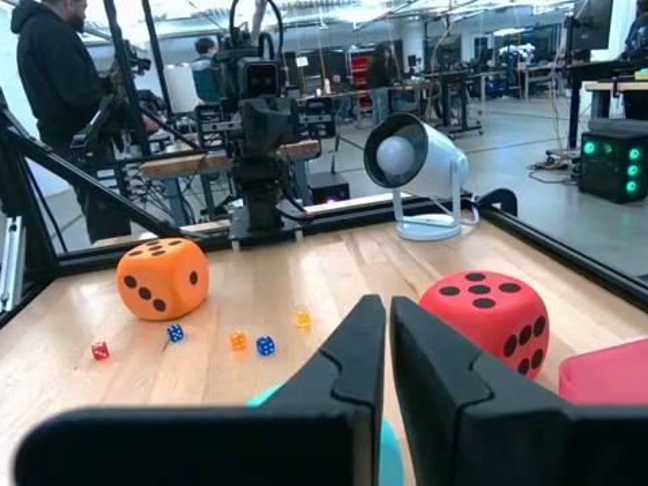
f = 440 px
depth of the surface at (533,361): 0.33 meters
distance between the surface at (97,151) and the surface at (533,361): 2.04 meters
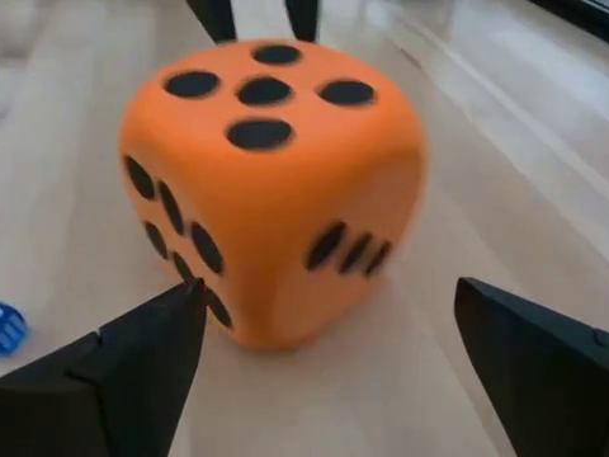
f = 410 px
depth of the surface at (164,394): 0.08 meters
distance between the surface at (118,347) and the surface at (557,356): 0.08 meters
